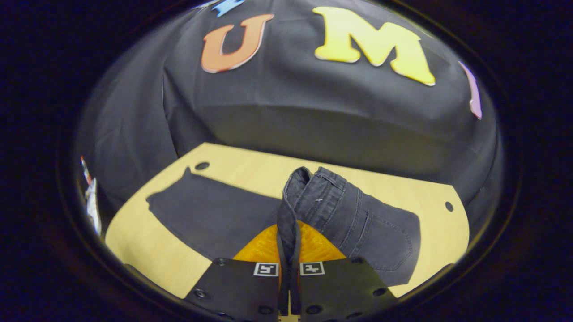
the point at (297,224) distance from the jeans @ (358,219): 150 millimetres
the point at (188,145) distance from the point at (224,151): 277 millimetres
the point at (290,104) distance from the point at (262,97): 89 millimetres
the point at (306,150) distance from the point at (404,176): 381 millimetres
